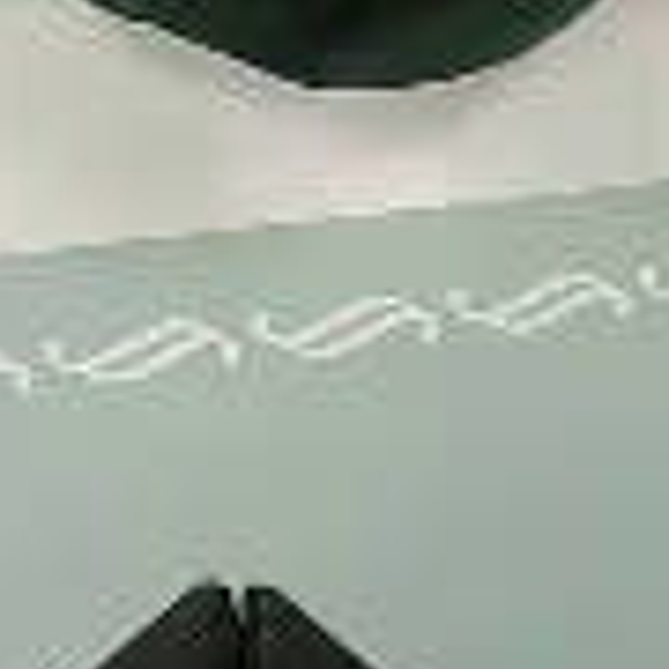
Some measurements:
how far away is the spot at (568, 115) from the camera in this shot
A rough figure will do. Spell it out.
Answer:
Twelve inches
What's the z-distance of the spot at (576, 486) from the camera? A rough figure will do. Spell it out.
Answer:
Twelve inches
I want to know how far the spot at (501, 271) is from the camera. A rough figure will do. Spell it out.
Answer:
Twelve inches
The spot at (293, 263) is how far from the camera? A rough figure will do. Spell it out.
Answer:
Twelve inches
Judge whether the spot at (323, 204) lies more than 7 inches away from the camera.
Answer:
Yes
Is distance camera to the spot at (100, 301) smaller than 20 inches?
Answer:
Yes
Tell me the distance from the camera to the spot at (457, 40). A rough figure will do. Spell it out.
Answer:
Eleven inches
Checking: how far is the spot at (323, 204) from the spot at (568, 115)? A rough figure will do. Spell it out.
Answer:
Two inches
